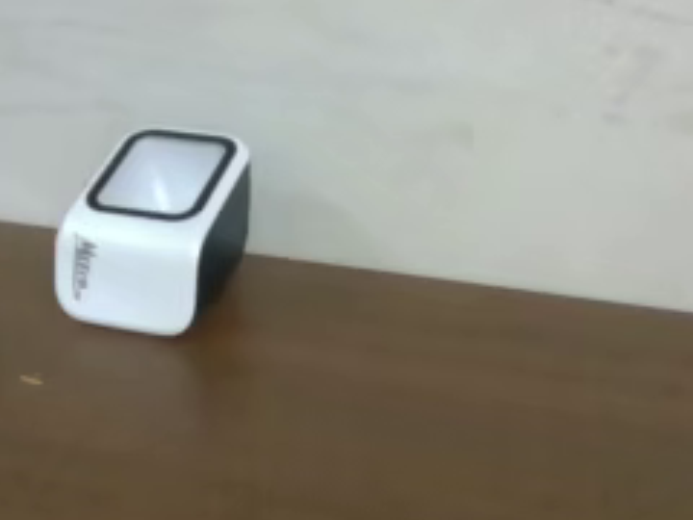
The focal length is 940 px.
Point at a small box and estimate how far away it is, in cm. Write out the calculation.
Location: (157, 226)
Opposite edges: (63, 217), (243, 243)
Apparent span = √((243 − 63)² + (243 − 217)²) = 182 px
Physical span ≈ 11.2 cm
Depth = focal length × physical span ÷ apparent span = 940 × 11.2 ÷ 182 = 57.8 cm
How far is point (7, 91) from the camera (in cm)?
66.1
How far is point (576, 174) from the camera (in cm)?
57.1
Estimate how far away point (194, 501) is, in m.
0.412
